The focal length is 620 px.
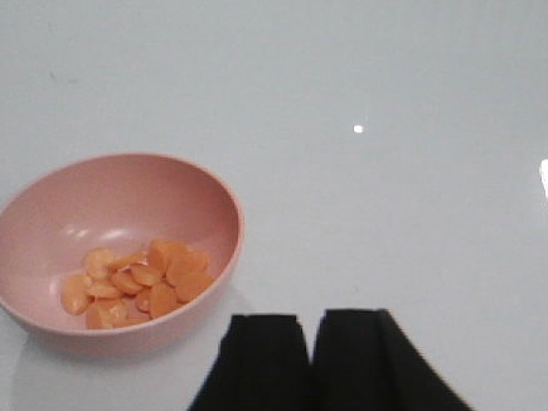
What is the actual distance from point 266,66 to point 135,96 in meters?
0.125

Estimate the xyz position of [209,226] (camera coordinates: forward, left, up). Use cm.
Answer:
(39.5, 4.1, -1.3)

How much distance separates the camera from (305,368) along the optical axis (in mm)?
99

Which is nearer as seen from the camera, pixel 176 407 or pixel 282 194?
pixel 176 407

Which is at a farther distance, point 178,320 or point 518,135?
point 518,135

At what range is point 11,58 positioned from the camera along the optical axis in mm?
576

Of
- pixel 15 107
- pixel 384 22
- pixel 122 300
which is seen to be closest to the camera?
pixel 122 300

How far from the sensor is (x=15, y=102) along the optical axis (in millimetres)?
524

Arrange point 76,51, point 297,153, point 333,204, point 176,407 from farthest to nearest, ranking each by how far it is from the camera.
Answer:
point 76,51, point 297,153, point 333,204, point 176,407

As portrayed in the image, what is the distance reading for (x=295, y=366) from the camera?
9.9cm

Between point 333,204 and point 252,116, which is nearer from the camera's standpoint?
point 333,204

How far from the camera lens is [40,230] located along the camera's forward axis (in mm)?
373

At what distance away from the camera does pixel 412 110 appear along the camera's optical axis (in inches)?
21.09

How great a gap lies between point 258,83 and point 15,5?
0.285 meters

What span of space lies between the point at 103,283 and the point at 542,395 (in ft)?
0.837

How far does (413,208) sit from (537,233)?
0.086m

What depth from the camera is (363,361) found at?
0.333 feet

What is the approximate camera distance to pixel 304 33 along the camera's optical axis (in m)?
0.629

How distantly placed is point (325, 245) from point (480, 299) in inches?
4.10

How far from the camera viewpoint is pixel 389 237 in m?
0.423

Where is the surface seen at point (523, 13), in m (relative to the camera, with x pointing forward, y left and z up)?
(0.676, -0.276, 0.212)

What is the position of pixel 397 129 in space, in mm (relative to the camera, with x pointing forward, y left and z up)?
(514, -103, 64)

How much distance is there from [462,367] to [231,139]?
0.249 meters
